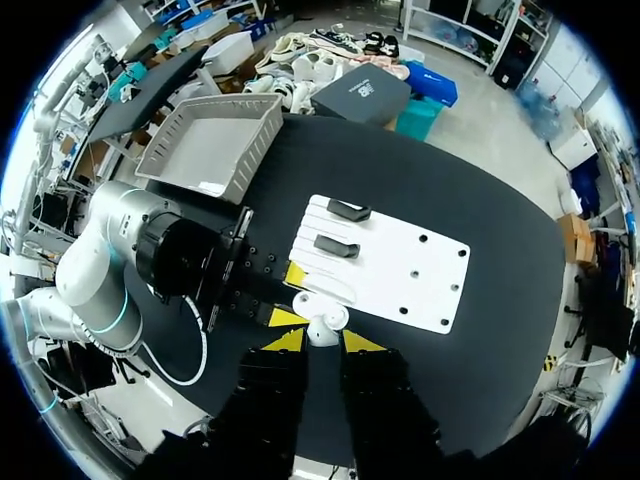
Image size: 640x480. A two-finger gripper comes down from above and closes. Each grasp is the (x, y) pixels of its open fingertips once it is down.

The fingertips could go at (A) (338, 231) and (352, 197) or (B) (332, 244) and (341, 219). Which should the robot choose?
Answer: A

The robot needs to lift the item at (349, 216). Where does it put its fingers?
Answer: [[344, 226], [352, 202]]

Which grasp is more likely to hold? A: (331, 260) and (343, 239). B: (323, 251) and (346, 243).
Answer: A

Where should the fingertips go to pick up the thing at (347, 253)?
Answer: [[332, 261], [341, 236]]

